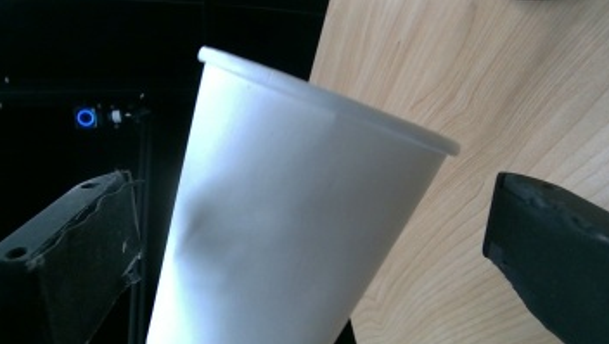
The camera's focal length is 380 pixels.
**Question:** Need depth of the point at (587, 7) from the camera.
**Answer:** Estimated at 7.0 in.

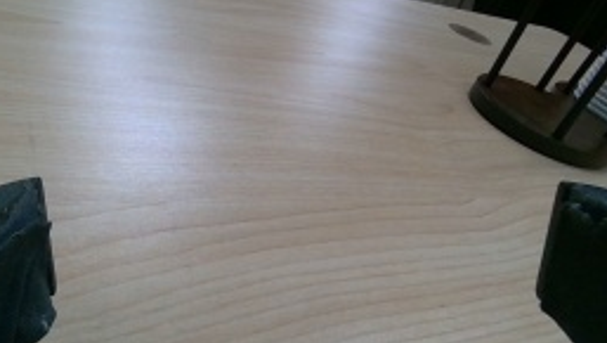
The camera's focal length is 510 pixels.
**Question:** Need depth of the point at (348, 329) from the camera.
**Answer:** Estimated at 6.6 in.

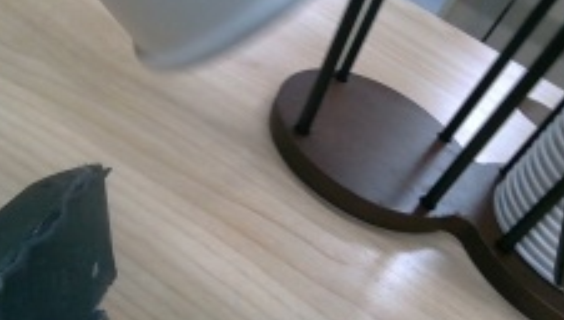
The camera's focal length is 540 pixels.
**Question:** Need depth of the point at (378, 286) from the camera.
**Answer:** Estimated at 8.1 in.

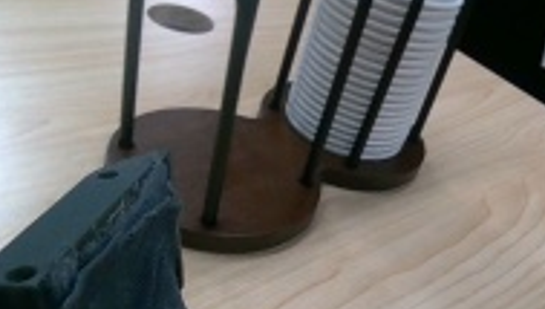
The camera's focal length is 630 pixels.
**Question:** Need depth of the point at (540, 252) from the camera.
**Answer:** Estimated at 13.6 in.

